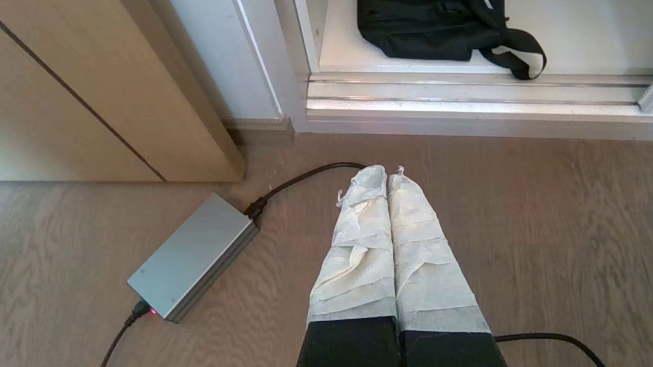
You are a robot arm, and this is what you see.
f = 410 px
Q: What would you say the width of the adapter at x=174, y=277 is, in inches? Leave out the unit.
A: 4.5
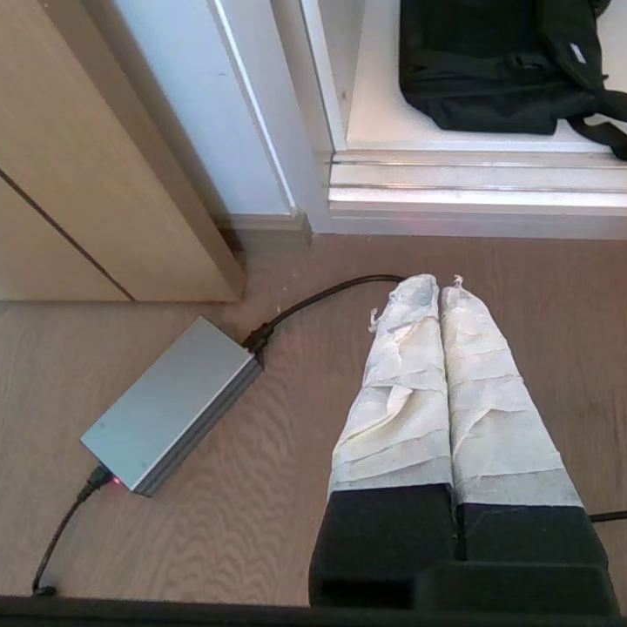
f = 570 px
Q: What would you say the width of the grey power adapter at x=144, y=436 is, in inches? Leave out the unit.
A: 4.4
